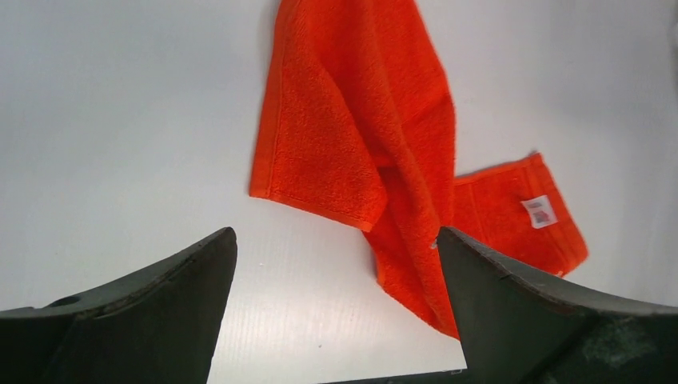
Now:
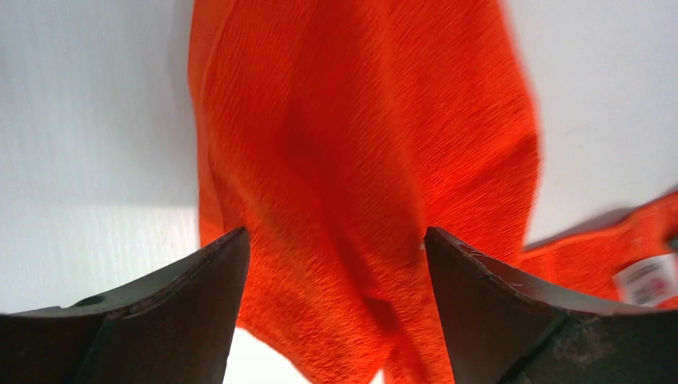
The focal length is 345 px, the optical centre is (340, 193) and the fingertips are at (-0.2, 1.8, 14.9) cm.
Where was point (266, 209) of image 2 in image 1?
[313, 92]
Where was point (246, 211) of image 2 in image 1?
[300, 96]
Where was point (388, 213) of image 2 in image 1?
[386, 114]
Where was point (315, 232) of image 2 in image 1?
[346, 114]
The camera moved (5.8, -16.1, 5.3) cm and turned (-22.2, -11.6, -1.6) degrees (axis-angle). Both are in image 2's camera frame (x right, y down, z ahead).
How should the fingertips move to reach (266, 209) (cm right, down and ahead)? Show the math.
Match in image 1: (313, 92)
Lens distortion: small
With the camera's turn undone = (313, 92) rotated by (22.2, 11.6, 1.6) degrees = (392, -83)
Parallax in y = -83 − 209 = -292 px
Pixels from centre = -83 − 193 = -276 px
Depth = (focal length × move down − pixels from centre × move ahead) / parallax = (345 × (-16.1) − (-276) × 5.3) / (-292) = (-5554.5 − (-1462.8)) / (-292) = -4091.7 / (-292) = 14.0 cm
Right of the camera = (x − centre x) × depth / focal length = (266 − 340) × 14.0 / 345 = -3.0 cm
Down from the camera = (y − centre y) × depth / focal length = (209 − 193) × 14.0 / 345 = 0.6 cm
Offset = (right, down, depth) − fingertips = (-3.0, 0.6, 14.0) − (-0.2, 1.8, 14.9) = (-2.8, -1.2, -0.9) cm
Would closing now pinch that exact spot? maybe
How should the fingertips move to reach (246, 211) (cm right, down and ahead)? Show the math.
Match in image 1: (300, 96)
Lens distortion: small
With the camera's turn undone = (300, 96) rotated by (22.2, 11.6, 1.6) degrees = (375, -76)
Parallax in y = -76 − 211 = -287 px
Pixels from centre = -76 − 193 = -269 px
Depth = (focal length × move down − pixels from centre × move ahead) / parallax = (345 × (-16.1) − (-269) × 5.3) / (-287) = (-5554.5 − (-1425.7)) / (-287) = -4128.8 / (-287) = 14.4 cm
Right of the camera = (x − centre x) × depth / focal length = (246 − 340) × 14.4 / 345 = -3.9 cm
Down from the camera = (y − centre y) × depth / focal length = (211 − 193) × 14.4 / 345 = 0.8 cm
Offset = (right, down, depth) − fingertips = (-3.9, 0.8, 14.4) − (-0.2, 1.8, 14.9) = (-3.7, -1.0, -0.5) cm
Would closing now pinch that exact spot? maybe
